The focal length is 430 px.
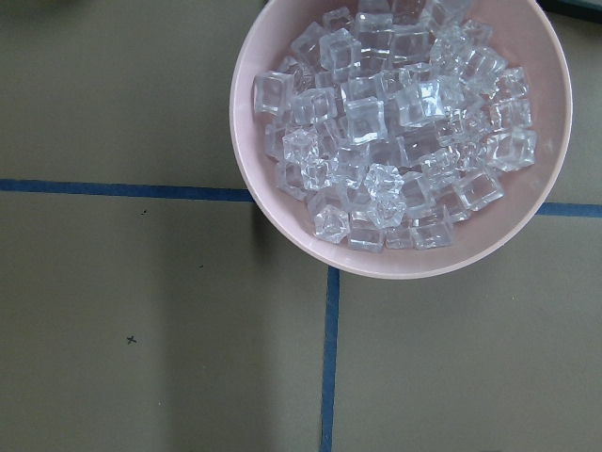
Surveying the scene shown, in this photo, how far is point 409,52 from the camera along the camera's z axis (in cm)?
29.0

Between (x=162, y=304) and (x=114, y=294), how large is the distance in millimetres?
41

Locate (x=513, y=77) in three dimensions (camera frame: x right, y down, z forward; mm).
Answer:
(138, -96, 284)

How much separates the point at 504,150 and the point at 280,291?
0.650 feet

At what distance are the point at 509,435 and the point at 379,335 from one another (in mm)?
135

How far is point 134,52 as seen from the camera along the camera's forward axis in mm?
358

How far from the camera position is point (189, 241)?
1.186 feet

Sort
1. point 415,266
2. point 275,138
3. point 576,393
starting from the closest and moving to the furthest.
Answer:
point 415,266
point 275,138
point 576,393

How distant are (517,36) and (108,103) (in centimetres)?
31.0

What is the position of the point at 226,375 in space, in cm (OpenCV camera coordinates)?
(-6.4, 12.6, 36.4)

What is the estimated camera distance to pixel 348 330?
0.359 metres

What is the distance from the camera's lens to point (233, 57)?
0.355 metres

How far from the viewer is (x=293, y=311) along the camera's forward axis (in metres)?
0.360

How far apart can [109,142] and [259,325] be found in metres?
0.196

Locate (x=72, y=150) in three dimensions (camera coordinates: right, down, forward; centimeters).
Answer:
(-19.1, -6.2, 36.2)

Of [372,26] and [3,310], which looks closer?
[372,26]

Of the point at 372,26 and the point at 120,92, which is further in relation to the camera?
the point at 120,92

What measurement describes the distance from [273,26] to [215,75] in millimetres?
102

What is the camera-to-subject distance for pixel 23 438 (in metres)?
0.371

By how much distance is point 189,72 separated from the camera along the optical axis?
35.7 cm

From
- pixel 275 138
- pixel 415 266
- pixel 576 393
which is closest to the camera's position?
pixel 415 266

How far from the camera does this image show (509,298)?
1.165 feet
